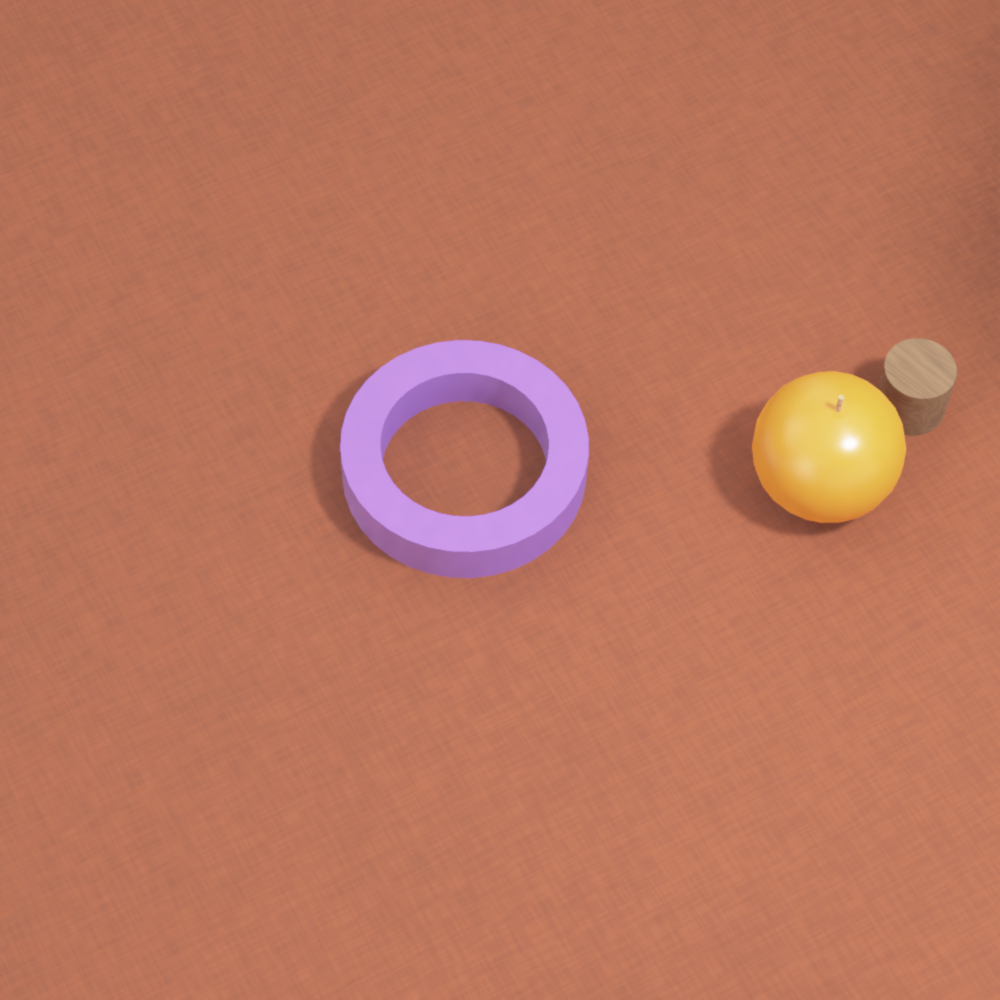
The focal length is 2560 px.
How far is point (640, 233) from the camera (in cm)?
124.2
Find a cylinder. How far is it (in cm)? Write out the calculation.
Location: (918, 383)
Edges: (903, 429), (928, 340)
Span in the image = √((928 − 903)² + (429 − 340)²) = 92 px
True span ≈ 4.3 cm
Depth = focal length × true span ÷ span in the image = 2560 × 4.3 ÷ 92 = 119.7 cm
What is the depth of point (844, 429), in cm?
111.5
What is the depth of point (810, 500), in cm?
112.4
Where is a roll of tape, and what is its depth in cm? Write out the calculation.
Location: (464, 535)
Edges: (341, 459), (587, 459)
Span in the image = 587 − 341 = 246 px
True span ≈ 11.0 cm
Depth = focal length × true span ÷ span in the image = 2560 × 11.0 ÷ 246 = 114.5 cm
